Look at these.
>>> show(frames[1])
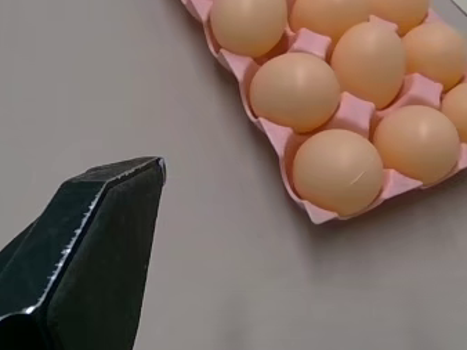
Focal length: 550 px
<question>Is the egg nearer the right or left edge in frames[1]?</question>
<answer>right</answer>
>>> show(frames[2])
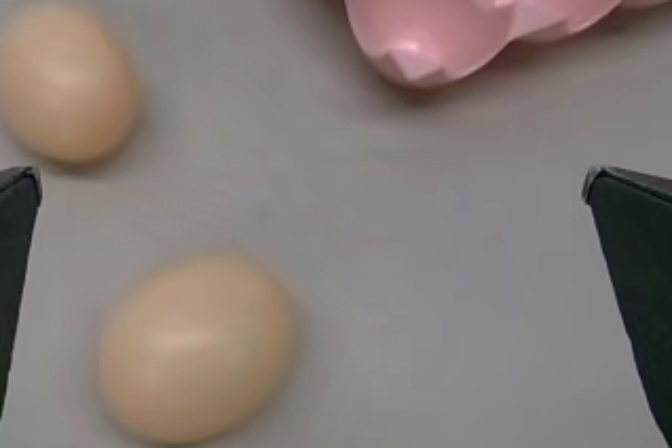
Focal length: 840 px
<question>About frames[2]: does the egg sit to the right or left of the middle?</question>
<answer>left</answer>
